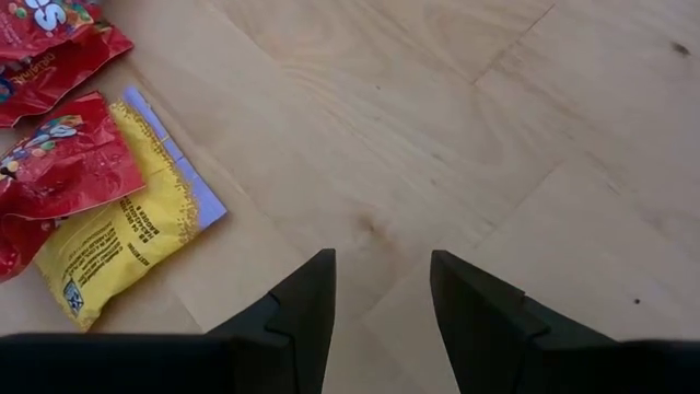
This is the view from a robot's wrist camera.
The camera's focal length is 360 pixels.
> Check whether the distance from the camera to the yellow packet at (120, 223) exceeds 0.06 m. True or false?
true
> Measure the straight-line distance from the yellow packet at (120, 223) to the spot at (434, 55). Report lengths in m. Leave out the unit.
0.137
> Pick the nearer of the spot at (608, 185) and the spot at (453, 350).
spot at (453, 350)
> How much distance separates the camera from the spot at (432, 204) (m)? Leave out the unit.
0.128
